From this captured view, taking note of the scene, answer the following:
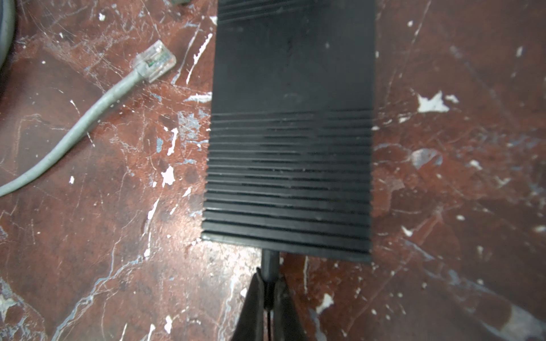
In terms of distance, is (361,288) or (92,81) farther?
(92,81)

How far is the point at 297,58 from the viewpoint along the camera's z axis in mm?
79

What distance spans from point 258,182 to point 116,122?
12.0 cm

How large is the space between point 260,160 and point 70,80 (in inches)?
6.87

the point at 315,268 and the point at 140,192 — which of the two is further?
the point at 140,192

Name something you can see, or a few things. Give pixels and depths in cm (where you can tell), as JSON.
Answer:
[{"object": "clear connector", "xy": [155, 60]}, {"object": "switch", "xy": [289, 133]}, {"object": "thin black round plug", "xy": [270, 261], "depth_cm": 8.5}]

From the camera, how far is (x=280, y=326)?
2.44 inches

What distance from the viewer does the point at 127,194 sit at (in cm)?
12.7

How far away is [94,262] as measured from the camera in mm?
130

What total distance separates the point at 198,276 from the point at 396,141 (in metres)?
0.123

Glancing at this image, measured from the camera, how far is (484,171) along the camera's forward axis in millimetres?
81

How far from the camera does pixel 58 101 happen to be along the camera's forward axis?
14.9 centimetres

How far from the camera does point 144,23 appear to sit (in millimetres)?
132

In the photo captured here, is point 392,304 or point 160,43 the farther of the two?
point 160,43

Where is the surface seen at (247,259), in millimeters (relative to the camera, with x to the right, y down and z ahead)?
(-10, 44, 104)

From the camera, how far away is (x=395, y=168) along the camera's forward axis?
89 millimetres

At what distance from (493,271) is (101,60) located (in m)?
0.249

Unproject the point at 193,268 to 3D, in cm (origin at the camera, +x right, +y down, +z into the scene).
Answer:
(-4.2, 5.2, 11.1)
